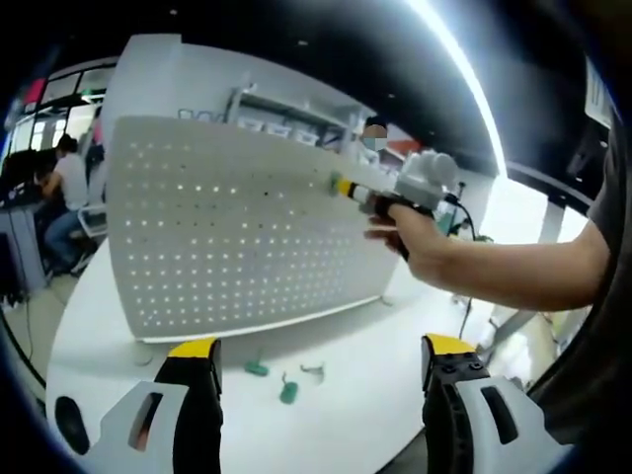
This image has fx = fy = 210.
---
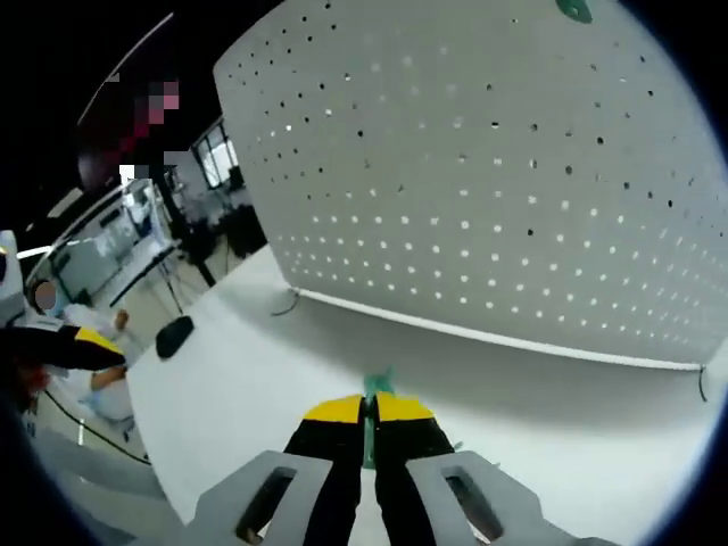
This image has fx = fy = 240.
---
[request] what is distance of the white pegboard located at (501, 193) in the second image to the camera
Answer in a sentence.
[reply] The camera depth at the white pegboard located at (501, 193) in the second image is 5.6 in.
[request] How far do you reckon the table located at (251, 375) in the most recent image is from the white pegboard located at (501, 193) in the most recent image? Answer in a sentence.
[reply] Between the table located at (251, 375) in the most recent image and the white pegboard located at (501, 193) in the most recent image, the distance is 12.4 in.
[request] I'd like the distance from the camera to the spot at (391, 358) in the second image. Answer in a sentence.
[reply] The camera is separated from the spot at (391, 358) in the second image by 9.5 in.
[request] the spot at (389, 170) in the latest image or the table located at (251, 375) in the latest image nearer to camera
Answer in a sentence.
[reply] In the comparison between the spot at (389, 170) in the latest image and the table located at (251, 375) in the latest image, the closer to the camera is the spot at (389, 170) in the latest image.
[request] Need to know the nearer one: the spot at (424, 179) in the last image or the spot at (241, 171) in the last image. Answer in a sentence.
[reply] Of the spot at (241, 171) in the last image and the spot at (424, 179) in the last image, the one nearer the lens is the spot at (424, 179) in the last image.
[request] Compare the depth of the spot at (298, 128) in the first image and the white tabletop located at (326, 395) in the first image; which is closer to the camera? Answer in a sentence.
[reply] Comparing the spot at (298, 128) in the first image and the white tabletop located at (326, 395) in the first image, the smaller distance from the camera belongs to the white tabletop located at (326, 395) in the first image.
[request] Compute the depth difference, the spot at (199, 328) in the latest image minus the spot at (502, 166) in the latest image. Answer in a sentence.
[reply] The difference in camera distance, the spot at (199, 328) in the latest image minus the spot at (502, 166) in the latest image, is 8.7 in.
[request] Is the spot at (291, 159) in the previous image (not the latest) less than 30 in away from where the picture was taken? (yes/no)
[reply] yes
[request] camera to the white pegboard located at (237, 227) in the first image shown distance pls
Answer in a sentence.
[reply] The white pegboard located at (237, 227) in the first image shown sits 11.8 in from the camera.
